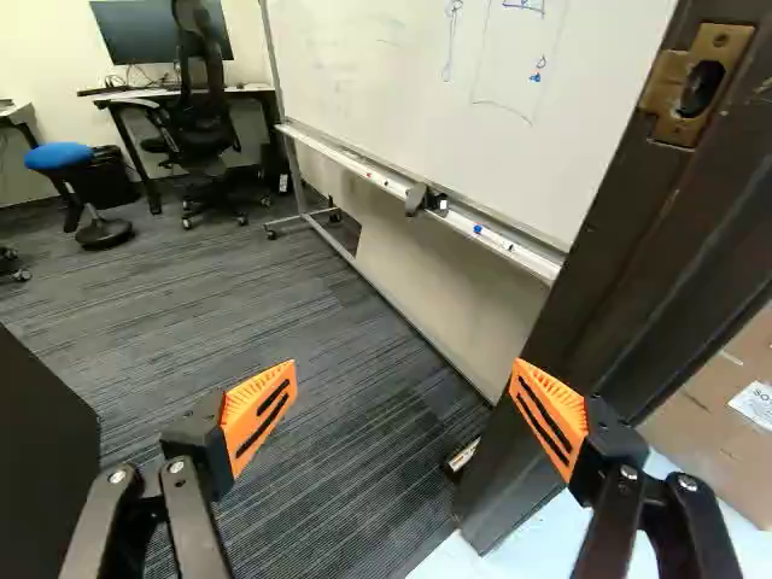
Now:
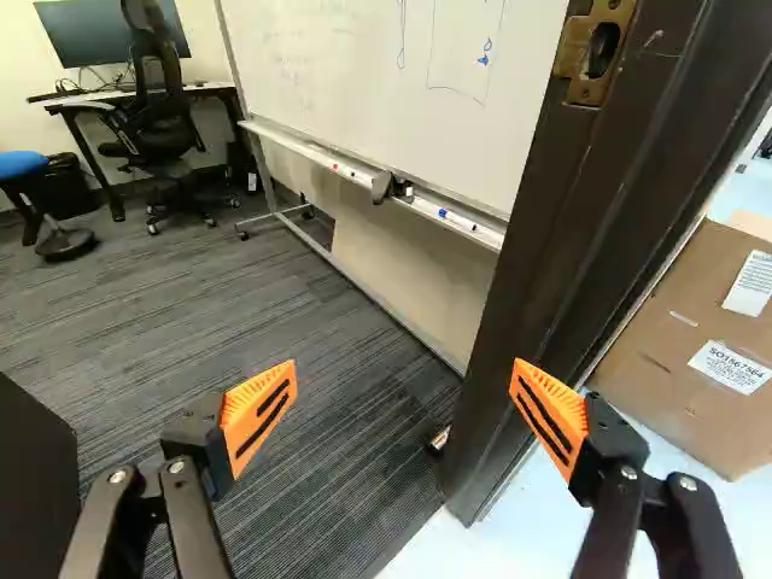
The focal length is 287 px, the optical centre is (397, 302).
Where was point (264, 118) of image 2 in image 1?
[301, 123]
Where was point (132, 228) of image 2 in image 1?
[167, 222]
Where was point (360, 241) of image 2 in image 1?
[386, 249]
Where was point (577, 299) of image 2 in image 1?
[641, 347]
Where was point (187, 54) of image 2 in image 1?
[230, 57]
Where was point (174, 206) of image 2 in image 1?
[208, 203]
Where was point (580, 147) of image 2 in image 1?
[665, 189]
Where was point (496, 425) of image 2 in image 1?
[530, 459]
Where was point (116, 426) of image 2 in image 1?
[139, 415]
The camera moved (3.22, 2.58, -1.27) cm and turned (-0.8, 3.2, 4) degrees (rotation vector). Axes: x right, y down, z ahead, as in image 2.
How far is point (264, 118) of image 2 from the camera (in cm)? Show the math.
Same point in image 1: (301, 123)
Lens distortion: small
Corrected for the turn = (301, 123) rotated by (0.8, -3.2, -4) degrees = (269, 121)
Parallax in x = 269 - 264 = 5 px, too small to triangulate
Depth ≈ 146.3 cm
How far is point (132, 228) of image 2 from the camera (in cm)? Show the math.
Same point in image 1: (167, 222)
Lens distortion: small
Corrected for the turn = (167, 222) rotated by (0.8, -3.2, -4) degrees = (133, 231)
Parallax in y = 231 - 228 = 3 px, too small to triangulate
Depth ≈ 205.3 cm
